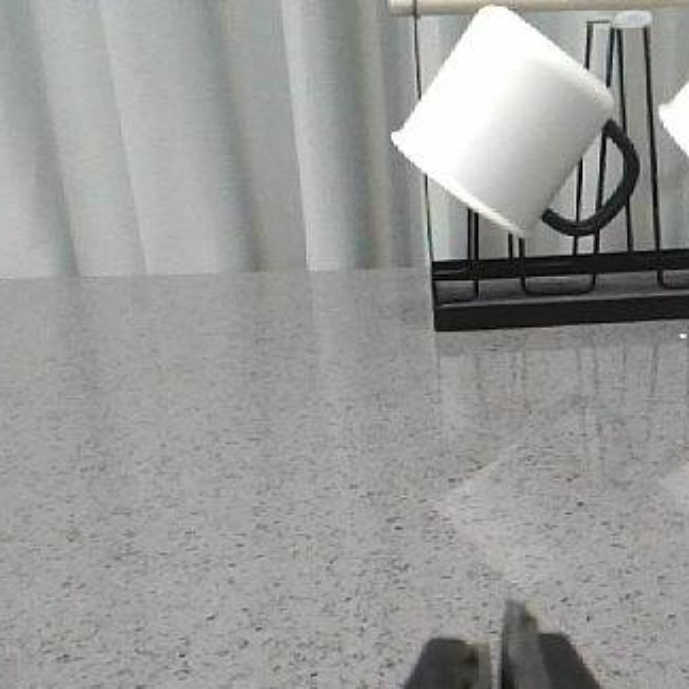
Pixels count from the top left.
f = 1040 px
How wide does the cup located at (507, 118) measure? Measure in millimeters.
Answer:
Probably around 86 mm.
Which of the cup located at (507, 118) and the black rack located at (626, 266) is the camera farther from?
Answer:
The black rack is deeper.
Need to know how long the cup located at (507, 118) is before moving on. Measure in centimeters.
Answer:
Around 12.3 cm long.
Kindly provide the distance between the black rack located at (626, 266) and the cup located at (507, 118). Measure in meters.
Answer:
I'd say 0.204 m.
